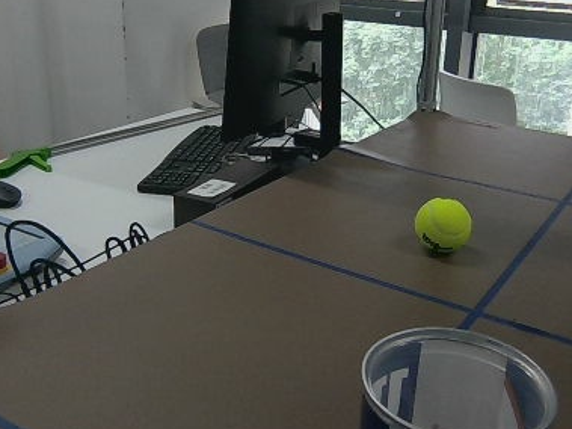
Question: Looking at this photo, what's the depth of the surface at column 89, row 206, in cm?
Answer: 126.5 cm

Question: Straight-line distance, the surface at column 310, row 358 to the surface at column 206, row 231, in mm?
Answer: 310 mm

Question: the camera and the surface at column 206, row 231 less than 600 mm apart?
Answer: no

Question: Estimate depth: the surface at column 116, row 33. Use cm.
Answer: 244.1 cm

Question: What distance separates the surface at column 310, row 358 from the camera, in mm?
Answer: 663 mm

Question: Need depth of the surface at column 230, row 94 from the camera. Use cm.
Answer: 114.2 cm

